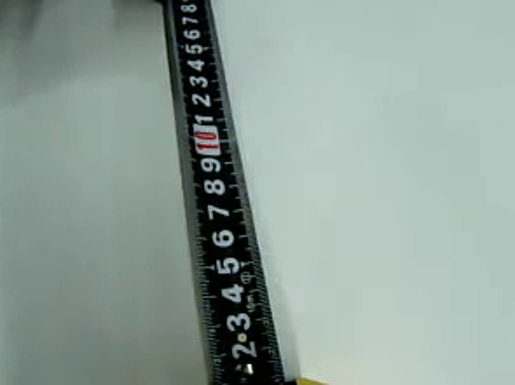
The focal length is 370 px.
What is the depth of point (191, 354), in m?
0.13
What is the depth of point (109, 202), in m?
0.15
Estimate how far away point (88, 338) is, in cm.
13.1
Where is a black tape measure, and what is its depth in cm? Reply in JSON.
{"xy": [245, 363], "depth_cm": 10.9}
